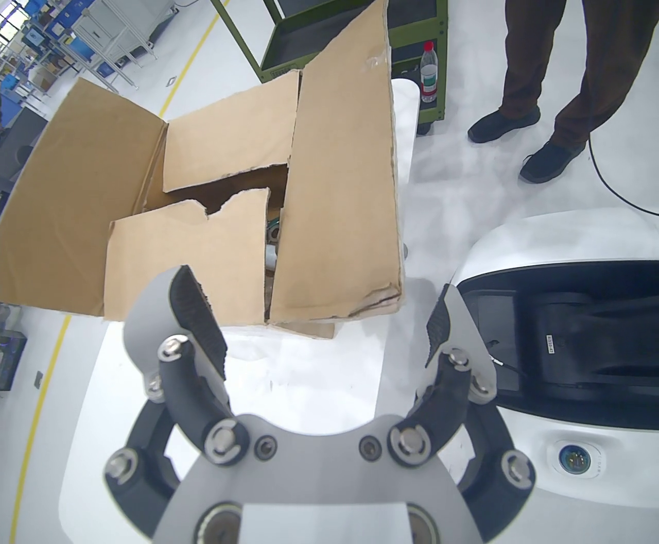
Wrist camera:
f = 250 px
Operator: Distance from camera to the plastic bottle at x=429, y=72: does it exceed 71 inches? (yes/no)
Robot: No.
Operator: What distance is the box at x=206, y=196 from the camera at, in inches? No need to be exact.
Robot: Approx. 16 inches.
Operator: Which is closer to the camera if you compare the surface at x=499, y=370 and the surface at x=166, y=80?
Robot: The surface at x=499, y=370.
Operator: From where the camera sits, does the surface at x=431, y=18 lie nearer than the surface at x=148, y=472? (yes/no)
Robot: No.
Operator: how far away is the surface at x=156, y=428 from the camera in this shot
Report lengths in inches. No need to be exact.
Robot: Approx. 3 inches.
